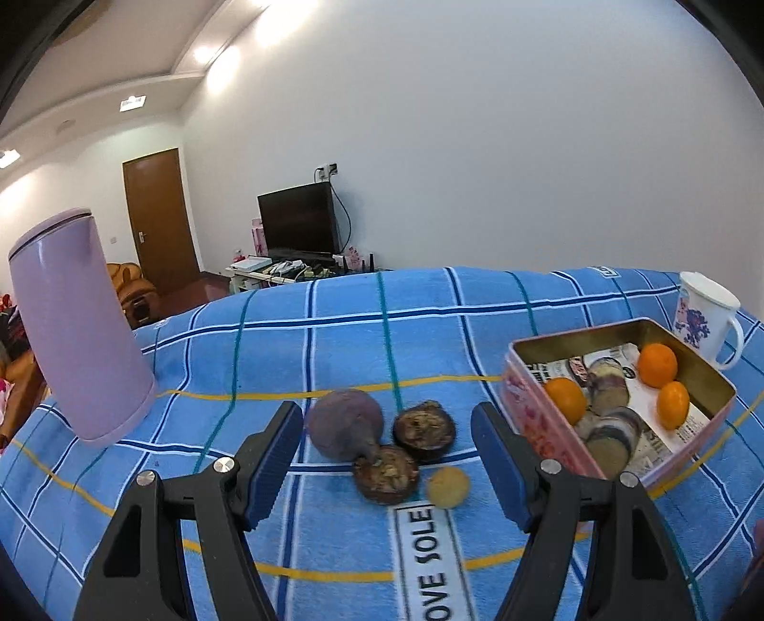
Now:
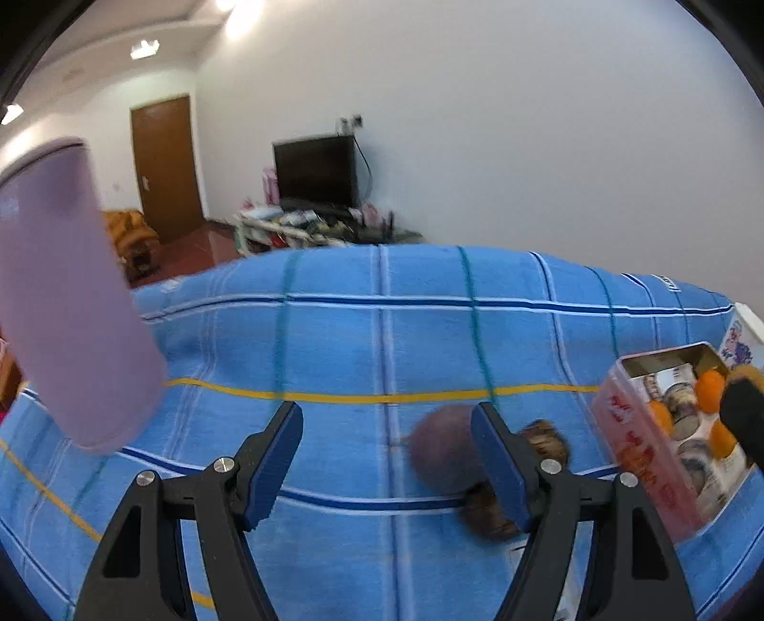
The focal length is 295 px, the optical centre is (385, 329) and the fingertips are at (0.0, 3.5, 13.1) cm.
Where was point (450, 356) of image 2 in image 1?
[363, 358]
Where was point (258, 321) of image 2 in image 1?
[221, 344]
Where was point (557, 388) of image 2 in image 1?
[463, 378]
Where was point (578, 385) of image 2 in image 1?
[488, 375]
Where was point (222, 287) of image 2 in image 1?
[198, 322]
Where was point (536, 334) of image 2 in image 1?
[443, 335]
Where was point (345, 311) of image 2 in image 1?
[283, 331]
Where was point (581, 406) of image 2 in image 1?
[489, 392]
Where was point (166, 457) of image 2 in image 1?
[152, 443]
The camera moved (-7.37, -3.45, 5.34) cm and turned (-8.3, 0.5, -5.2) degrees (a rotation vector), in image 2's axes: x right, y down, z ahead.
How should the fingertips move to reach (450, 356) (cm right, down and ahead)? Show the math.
Same point in image 1: (363, 358)
Lens distortion: small
With the camera's turn undone = (363, 358) rotated by (8.3, -0.5, 5.2) degrees = (360, 313)
Disparity in x = 360 − 450 = -90 px
Pixels from centre = 360 − 385 = -25 px
Depth = (focal length × move right − pixels from centre × move ahead) ÷ disparity = (295 × (-7.37) − (-25) × 5.34) ÷ (-90) = (-2174.15 − (-133.5)) ÷ (-90) = -2040.65 ÷ (-90) = 22.7 cm
Right of the camera = (x − centre x) × depth ÷ focal length = (450 − 385) × 22.7 ÷ 295 = 5.0 cm
Down from the camera = (y − centre y) × depth ÷ focal length = (356 − 329) × 22.7 ÷ 295 = 2.1 cm
Offset = (right, down, depth) − fingertips = (5.0, 2.1, 22.7) − (0.0, 3.5, 13.1) = (5.0, -1.4, 9.6) cm
Between the fingers? no
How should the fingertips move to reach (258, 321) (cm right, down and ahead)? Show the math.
Same point in image 1: (221, 344)
Lens distortion: too large to triangulate
Depth by eye ≈ 22.6 cm
Right of the camera ≈ -10.4 cm
Down from the camera ≈ -0.7 cm
Offset = (right, down, depth) − fingertips = (-10.4, -0.7, 22.6) − (0.0, 3.5, 13.1) = (-10.4, -4.2, 9.5) cm
Between the fingers? no
